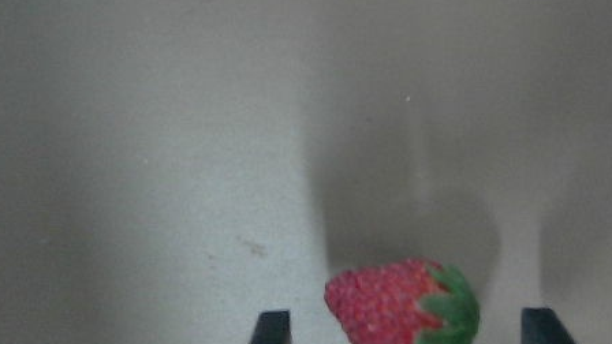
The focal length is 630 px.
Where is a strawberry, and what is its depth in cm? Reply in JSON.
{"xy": [407, 314], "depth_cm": 15.9}
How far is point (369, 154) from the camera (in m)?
0.17
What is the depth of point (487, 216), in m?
0.17
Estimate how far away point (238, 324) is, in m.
0.18
